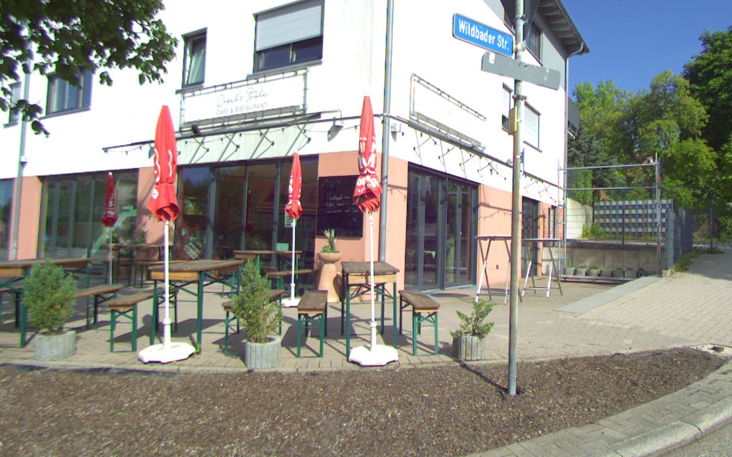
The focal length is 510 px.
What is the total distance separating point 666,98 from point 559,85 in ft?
77.6

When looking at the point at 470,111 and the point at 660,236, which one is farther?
the point at 660,236

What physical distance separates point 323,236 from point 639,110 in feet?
73.9

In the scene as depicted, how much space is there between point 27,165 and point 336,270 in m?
12.1

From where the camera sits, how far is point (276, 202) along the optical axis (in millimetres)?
9951

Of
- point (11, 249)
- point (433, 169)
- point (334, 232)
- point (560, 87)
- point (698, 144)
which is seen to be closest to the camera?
point (560, 87)

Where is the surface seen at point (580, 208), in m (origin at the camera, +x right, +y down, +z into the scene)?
(9.19, -0.84, 21.41)

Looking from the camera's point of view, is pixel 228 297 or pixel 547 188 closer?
pixel 228 297

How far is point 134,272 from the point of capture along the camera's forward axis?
38.0 feet

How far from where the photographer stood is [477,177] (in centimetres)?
1230

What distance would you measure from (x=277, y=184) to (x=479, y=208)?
5165mm

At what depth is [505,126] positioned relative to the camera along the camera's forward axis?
543 inches

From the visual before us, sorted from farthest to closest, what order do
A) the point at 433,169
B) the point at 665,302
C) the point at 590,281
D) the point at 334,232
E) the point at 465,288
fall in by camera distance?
the point at 590,281, the point at 465,288, the point at 433,169, the point at 334,232, the point at 665,302

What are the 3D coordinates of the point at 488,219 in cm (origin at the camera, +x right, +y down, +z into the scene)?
(311, -22, 1288)

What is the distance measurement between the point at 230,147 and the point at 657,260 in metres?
12.5

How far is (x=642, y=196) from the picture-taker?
81.2 feet

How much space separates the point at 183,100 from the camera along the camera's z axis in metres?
11.5

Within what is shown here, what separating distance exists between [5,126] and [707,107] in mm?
28196

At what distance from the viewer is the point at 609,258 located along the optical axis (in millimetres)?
15680

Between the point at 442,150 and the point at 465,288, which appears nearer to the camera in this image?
the point at 442,150

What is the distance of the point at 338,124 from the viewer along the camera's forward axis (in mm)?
8789

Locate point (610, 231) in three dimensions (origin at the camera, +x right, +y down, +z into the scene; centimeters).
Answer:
(1151, 15, 2348)

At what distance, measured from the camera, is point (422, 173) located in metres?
10.4
